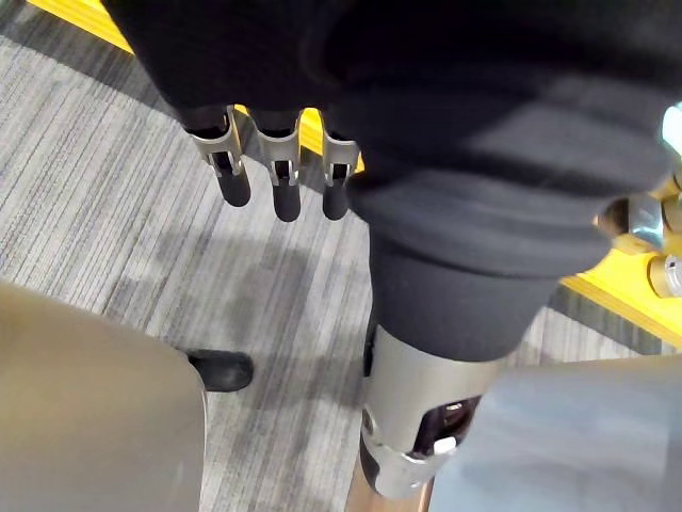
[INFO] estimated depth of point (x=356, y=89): 63 mm
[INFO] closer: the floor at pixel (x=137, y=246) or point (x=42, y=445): Point (x=42, y=445)
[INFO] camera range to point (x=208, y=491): 506 mm
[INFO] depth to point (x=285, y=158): 169 mm
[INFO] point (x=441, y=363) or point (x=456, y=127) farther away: Point (x=441, y=363)
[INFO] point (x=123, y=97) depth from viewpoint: 570 mm
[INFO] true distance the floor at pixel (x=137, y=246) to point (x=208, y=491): 405 mm
